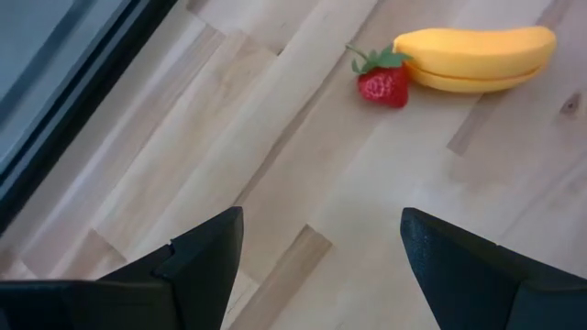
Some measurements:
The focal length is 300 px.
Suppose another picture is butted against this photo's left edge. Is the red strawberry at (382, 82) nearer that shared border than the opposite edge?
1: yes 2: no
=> 2
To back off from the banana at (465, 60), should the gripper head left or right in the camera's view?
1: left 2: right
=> 1
